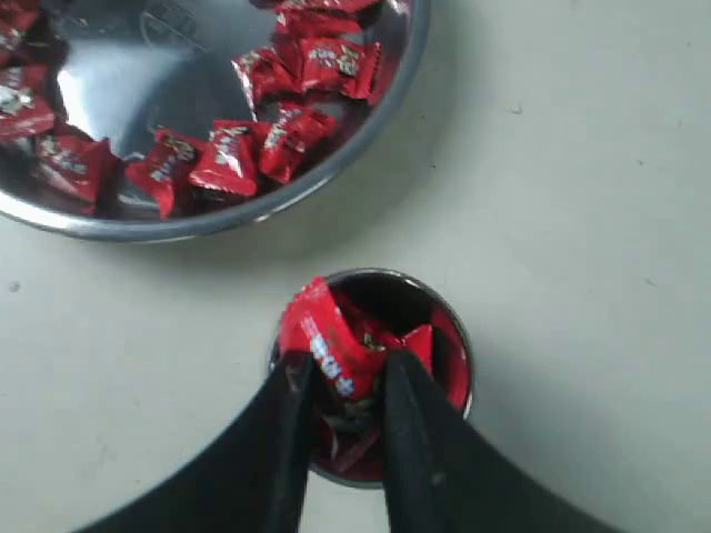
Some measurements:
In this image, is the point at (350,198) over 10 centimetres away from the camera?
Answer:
Yes
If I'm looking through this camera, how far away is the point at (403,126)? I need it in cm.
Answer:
27.0 centimetres
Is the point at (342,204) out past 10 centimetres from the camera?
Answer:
Yes
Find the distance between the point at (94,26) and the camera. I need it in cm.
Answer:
26.4 centimetres
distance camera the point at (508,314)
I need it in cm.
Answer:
25.5 centimetres
